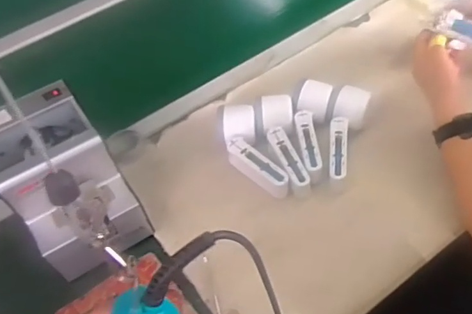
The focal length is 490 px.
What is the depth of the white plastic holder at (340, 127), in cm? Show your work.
Endpoints: (363, 89), (333, 189)
Real size ≈ 14.7 cm
Apparent size = √((363 - 333)² + (189 - 89)²) = 104 px
Distance from the camera = focal length · real size / apparent size = 490 · 14.7 / 104 = 69.3 cm
